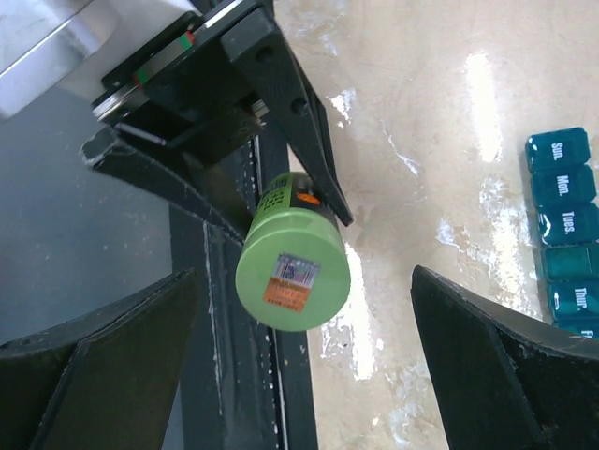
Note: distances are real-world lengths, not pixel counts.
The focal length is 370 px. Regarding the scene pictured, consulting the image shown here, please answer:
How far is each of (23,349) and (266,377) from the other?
0.330m

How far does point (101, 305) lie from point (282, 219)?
15.28 inches

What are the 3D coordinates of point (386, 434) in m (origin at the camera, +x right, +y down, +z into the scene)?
(0.072, 0.185, 0.332)

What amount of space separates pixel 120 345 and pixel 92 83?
0.115m

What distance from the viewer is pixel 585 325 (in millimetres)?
266

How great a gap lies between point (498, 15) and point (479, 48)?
0.102 ft

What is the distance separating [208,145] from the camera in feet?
0.700

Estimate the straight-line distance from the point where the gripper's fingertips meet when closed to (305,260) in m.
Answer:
0.007

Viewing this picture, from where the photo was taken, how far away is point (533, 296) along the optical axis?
29.8 cm

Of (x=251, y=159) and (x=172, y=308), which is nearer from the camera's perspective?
(x=172, y=308)

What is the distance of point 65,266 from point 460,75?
51.0 centimetres

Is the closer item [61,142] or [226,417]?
[226,417]

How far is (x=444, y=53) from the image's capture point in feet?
1.093

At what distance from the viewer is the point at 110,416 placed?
0.274 ft

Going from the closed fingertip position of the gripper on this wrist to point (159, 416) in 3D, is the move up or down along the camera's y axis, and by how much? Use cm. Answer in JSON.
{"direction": "down", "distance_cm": 3.9}

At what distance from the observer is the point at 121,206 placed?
44.7 centimetres

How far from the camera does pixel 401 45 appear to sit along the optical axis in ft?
1.138

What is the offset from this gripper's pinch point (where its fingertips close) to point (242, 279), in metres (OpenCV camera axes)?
(-0.026, 0.003, 0.006)

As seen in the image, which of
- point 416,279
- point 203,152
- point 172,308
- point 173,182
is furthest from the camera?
point 203,152

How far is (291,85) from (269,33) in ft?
0.094

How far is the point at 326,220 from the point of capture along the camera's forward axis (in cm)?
17.0

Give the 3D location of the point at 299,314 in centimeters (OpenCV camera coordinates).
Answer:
(-0.3, 3.7, 16.1)

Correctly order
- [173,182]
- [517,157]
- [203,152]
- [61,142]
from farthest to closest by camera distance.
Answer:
[61,142], [517,157], [203,152], [173,182]

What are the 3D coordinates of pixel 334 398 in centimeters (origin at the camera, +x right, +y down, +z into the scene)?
(2.6, 16.0, 35.0)

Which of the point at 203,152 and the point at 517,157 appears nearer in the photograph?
the point at 203,152

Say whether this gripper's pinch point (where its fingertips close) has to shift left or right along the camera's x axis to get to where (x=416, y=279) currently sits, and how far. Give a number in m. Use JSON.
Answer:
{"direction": "right", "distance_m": 0.044}

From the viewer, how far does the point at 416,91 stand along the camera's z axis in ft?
1.115
